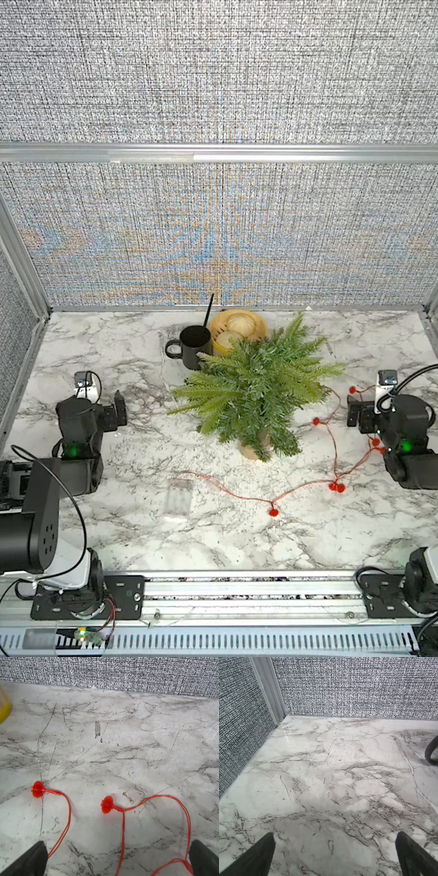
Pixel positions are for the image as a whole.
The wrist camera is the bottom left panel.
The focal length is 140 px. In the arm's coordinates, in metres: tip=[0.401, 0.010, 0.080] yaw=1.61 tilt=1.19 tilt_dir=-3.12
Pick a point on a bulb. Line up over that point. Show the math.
Bulb: at (107, 804)
Going straight down, the gripper lands at: (116, 869)
Offset right in the picture ≈ -0.013 m
Offset up in the picture ≈ 0.059 m
Picture right, in the arm's axes = (cos(yaw), sin(yaw)) = (cos(1.61), sin(1.61)) = (-0.039, 0.999)
Picture up, in the arm's axes = (-sin(yaw), cos(yaw)) = (-0.999, -0.039)
Move = offset right * picture right + offset up * picture up = -0.013 * (-0.039, 0.999) + 0.059 * (-0.999, -0.039) = (-0.058, -0.015) m
Target = tip + move = (0.401, 0.010) + (-0.058, -0.015) = (0.343, -0.005) m
Length of the move = sqrt((-0.058)^2 + (-0.015)^2) = 0.060 m
Already lined up (within 0.02 m)? 0.060 >= 0.02, so no
